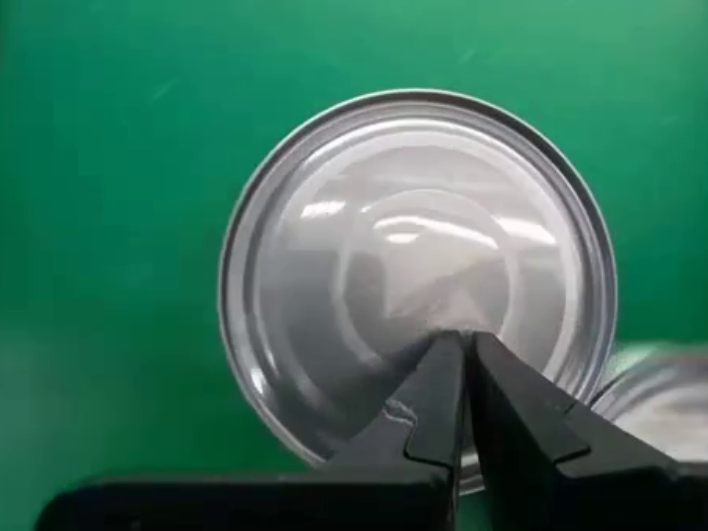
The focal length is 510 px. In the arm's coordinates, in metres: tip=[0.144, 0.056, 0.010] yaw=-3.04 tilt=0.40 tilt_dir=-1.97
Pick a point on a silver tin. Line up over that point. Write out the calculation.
Silver tin: pixel (399, 258)
Where the gripper would land: (445, 350)
Offset right in the image: about -0.015 m
Offset up in the image: about 0.023 m
Image right, in the arm's axes = (cos(yaw), sin(yaw)) = (cos(-3.04), sin(-3.04)) = (-0.995, -0.101)
Image up, in the arm's axes = (-sin(yaw), cos(yaw)) = (0.101, -0.995)
Move = offset right * image right + offset up * image up = -0.015 * (-0.995, -0.101) + 0.023 * (0.101, -0.995) = (0.017, -0.021) m
Goal = tip + move = (0.144, 0.056) + (0.017, -0.021) = (0.161, 0.035) m
Distance to move = sqrt(0.017^2 + (-0.021)^2) = 0.027 m
Lined up already (within 0.02 m)? 0.027 >= 0.02, so no
